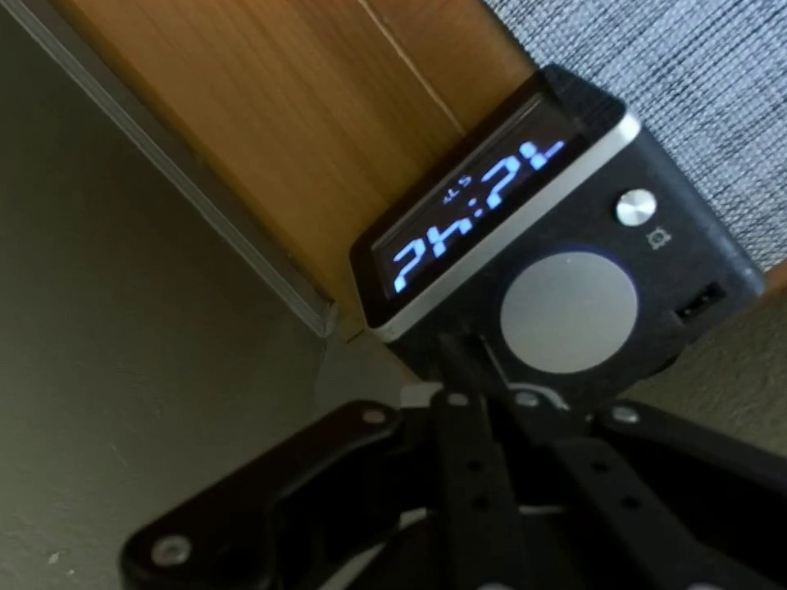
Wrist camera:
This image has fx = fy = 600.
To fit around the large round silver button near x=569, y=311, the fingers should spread 3.9 cm.
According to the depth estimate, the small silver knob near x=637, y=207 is 16.6 cm from the camera.
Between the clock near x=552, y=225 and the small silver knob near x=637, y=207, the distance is 2.3 cm.
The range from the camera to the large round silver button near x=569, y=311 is 17.7 cm.
